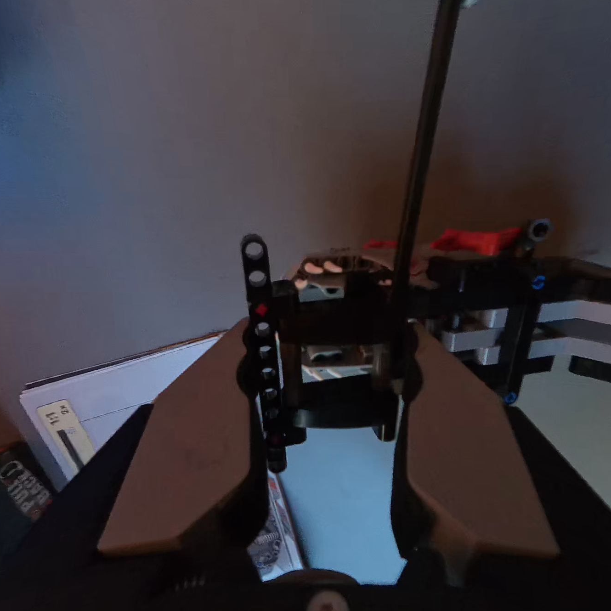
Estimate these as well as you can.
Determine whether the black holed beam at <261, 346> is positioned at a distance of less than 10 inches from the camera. Yes.
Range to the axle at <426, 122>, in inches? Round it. 4 inches.
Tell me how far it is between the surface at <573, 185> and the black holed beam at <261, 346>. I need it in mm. 196 millimeters.
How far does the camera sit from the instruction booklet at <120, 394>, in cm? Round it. 23 centimeters.
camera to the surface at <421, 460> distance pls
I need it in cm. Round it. 7 centimeters.
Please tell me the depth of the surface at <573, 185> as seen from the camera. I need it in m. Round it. 0.20 meters.
